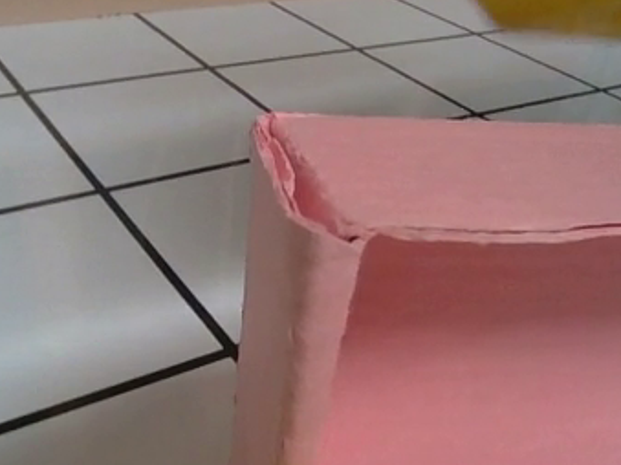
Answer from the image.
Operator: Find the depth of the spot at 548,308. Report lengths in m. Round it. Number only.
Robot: 0.12
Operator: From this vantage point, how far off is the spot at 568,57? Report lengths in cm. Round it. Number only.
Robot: 48
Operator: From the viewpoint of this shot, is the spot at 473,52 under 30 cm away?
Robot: No.
